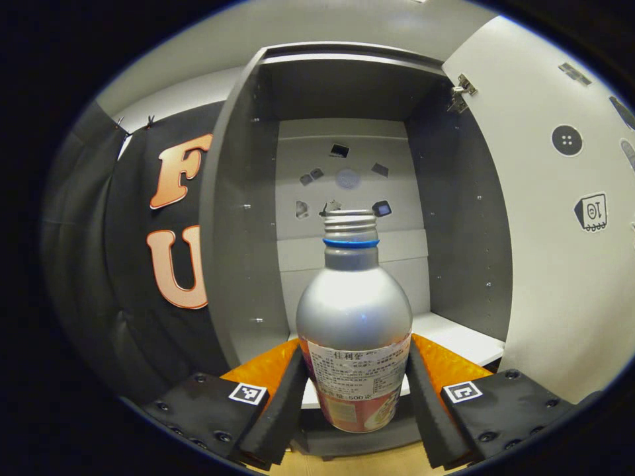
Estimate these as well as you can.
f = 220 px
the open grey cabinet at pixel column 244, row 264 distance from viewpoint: 240 millimeters
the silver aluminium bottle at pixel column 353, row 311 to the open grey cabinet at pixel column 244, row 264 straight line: 185 millimeters
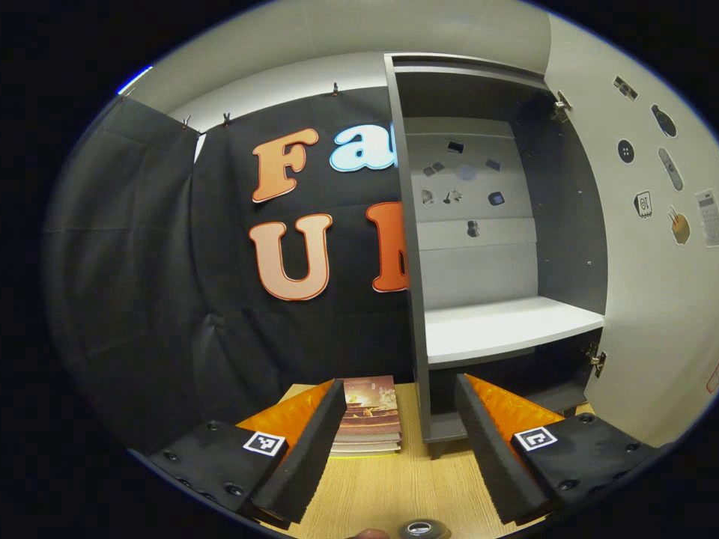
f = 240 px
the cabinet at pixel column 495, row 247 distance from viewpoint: 538 millimeters
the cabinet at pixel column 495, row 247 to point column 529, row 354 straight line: 369 millimeters
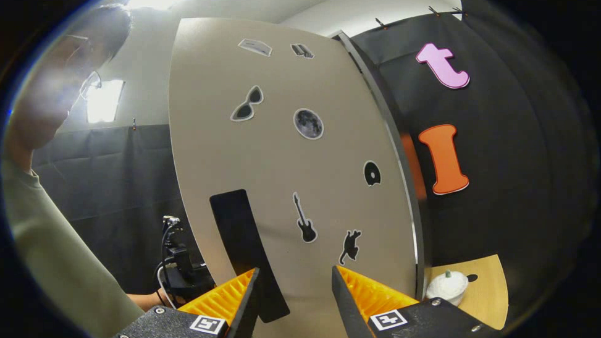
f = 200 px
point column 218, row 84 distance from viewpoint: 184 millimeters
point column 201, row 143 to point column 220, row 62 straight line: 124 millimeters
